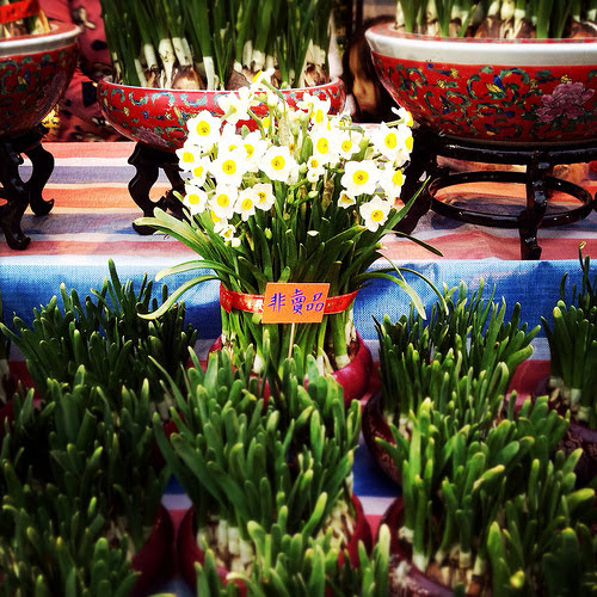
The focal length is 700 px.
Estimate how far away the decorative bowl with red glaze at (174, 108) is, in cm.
109.4
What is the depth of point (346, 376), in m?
0.92
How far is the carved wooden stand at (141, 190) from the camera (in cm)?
119.8
